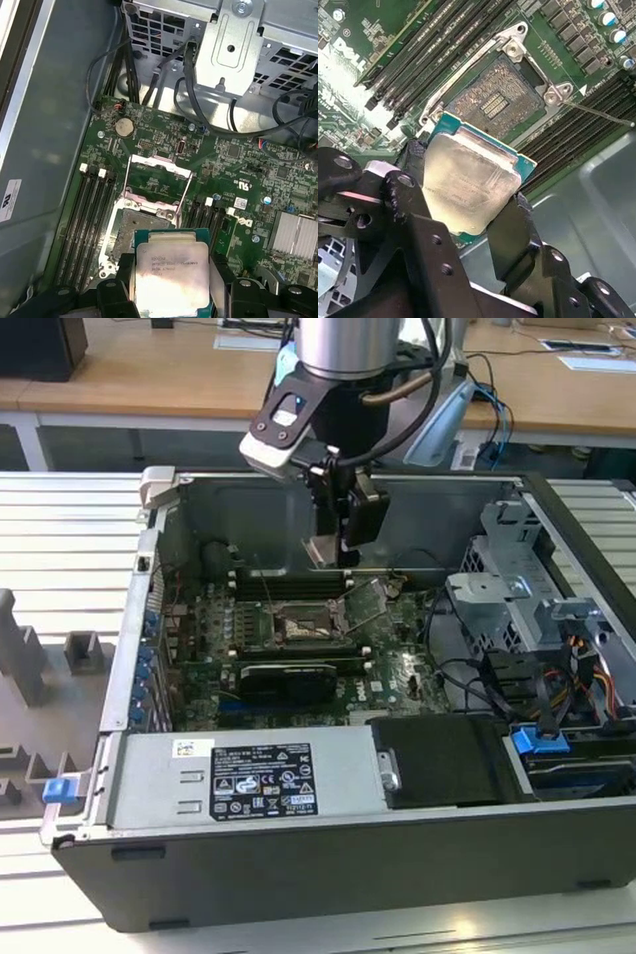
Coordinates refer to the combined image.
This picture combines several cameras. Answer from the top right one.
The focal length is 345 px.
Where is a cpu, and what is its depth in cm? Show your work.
Location: (468, 179)
Endpoints: (424, 156), (505, 204)
Apparent size = sqrt((505 - 424)**2 + (204 - 156)**2) = 94 px
Real size ~ 4.1 cm
Depth = focal length * real size / apparent size = 345 * 4.1 / 94 = 15.0 cm
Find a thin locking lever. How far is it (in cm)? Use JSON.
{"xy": [598, 112], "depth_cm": 26.1}
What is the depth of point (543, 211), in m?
0.292
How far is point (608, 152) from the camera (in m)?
0.279
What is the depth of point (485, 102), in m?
0.258
